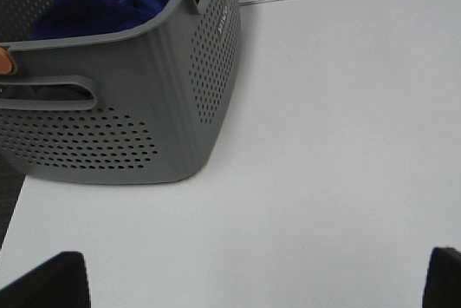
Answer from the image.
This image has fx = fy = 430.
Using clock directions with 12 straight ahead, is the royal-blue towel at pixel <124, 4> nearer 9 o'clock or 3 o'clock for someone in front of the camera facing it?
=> 3 o'clock
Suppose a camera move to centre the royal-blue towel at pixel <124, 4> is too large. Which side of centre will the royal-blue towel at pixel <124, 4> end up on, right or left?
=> right
